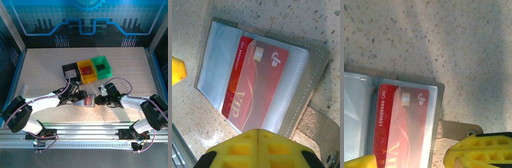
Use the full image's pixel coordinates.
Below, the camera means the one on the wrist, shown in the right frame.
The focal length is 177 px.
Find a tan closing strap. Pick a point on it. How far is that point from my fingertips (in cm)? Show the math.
Where the fingertips would meet: pixel (414, 166), depth ~ 9.3 cm
Tan closing strap: pixel (460, 129), depth ~ 19.2 cm
Ahead = object depth - fingertip depth = 19.2 - 9.3 = 9.9 cm
Right of the fingertips ~ 5.1 cm
Down from the fingertips ~ -0.4 cm
Straight-line distance = sqrt(ahead**2 + right**2 + down**2) = sqrt(9.9**2 + 5.1**2 + (-0.4)**2) = 11.1 cm
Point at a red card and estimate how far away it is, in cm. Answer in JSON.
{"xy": [403, 129], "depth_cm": 15.4}
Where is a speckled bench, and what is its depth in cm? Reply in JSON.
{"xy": [471, 47], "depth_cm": 21.7}
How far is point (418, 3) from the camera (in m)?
0.160
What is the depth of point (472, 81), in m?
0.227
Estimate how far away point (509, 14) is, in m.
0.266
